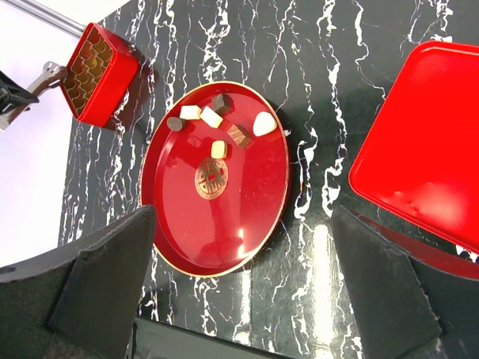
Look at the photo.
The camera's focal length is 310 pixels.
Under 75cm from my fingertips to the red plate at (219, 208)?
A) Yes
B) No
A)
